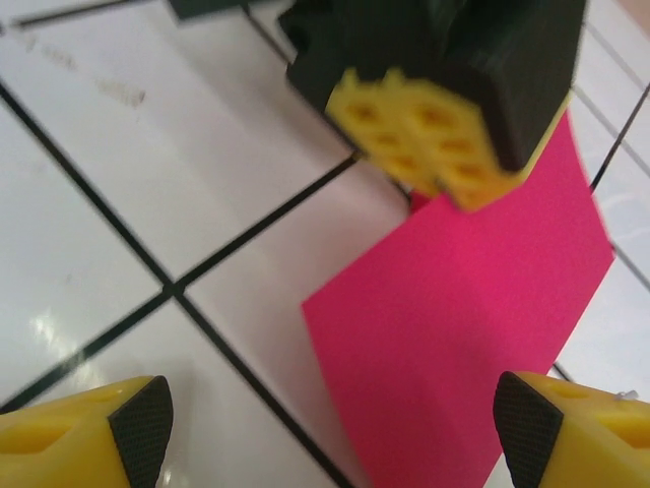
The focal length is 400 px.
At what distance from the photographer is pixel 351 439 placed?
4.84 inches

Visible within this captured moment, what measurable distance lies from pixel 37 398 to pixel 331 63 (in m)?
0.105

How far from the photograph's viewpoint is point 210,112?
0.486 feet

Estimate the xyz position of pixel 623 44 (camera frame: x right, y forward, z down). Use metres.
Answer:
(0.268, 0.357, -0.183)

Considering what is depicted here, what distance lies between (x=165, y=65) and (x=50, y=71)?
1.45 inches

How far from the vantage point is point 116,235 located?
118 millimetres

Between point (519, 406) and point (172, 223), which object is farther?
point (172, 223)

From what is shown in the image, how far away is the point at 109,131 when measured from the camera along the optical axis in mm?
129

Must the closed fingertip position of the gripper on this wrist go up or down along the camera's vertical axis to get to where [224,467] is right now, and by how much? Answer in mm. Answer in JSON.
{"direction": "down", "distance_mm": 25}

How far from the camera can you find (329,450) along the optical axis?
0.396ft

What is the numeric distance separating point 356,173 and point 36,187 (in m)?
0.111

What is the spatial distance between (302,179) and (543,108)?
8.9 cm

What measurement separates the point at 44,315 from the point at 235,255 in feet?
0.178

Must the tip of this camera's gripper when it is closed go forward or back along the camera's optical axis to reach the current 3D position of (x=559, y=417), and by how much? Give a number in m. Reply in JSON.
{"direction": "back", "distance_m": 0.024}

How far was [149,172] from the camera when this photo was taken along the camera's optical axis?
5.12 inches

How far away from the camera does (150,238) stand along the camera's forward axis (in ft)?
0.401

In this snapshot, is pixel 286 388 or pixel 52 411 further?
pixel 286 388

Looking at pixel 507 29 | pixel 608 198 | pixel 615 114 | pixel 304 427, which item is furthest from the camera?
pixel 615 114

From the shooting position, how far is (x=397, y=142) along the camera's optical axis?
10.3 centimetres

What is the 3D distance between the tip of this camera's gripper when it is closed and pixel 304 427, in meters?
0.034

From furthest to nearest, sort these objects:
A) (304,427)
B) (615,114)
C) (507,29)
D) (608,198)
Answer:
(615,114)
(608,198)
(304,427)
(507,29)

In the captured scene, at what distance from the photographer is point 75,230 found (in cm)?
11.4

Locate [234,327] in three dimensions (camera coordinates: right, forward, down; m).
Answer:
(-0.028, 0.123, 0.024)

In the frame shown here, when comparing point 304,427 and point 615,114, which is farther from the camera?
point 615,114

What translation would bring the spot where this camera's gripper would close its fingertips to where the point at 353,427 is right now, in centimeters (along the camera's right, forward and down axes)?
(0.7, 3.0, 2.1)

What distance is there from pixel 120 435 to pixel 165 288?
51 millimetres

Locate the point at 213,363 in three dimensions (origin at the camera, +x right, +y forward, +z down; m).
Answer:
(-0.032, 0.116, 0.033)
